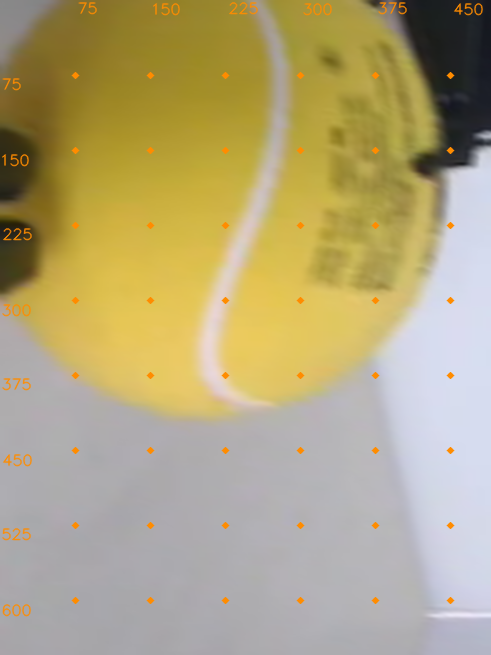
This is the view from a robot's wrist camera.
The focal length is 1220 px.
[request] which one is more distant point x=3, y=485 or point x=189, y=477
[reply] point x=189, y=477
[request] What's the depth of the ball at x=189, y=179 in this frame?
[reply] 4.6 inches
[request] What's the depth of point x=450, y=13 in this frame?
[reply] 8.6 inches
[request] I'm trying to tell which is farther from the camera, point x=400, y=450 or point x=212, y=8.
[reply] point x=400, y=450
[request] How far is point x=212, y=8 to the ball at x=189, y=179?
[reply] 0.7 inches
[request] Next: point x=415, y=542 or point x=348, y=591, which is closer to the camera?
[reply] point x=348, y=591
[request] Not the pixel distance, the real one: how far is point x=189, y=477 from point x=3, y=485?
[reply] 6.7 inches
